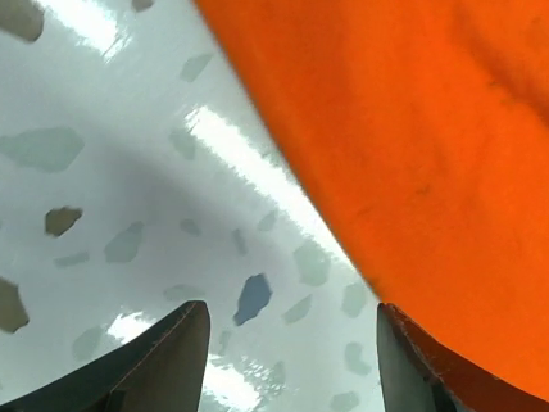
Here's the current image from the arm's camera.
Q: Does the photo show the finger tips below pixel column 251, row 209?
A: Yes.
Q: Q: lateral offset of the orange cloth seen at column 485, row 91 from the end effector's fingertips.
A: Right by 8.1 centimeters.
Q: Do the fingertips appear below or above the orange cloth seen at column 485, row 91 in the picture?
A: Below.
